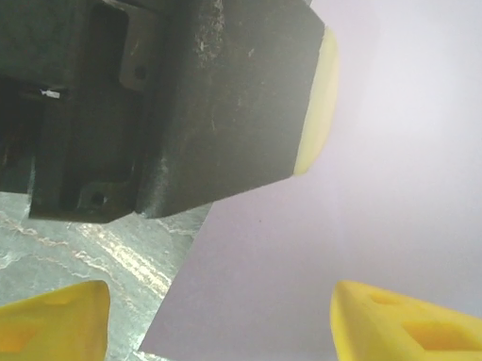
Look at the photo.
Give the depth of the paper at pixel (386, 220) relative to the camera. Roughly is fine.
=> 12 centimeters
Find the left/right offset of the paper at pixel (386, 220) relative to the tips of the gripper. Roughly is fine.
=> 5 centimeters right
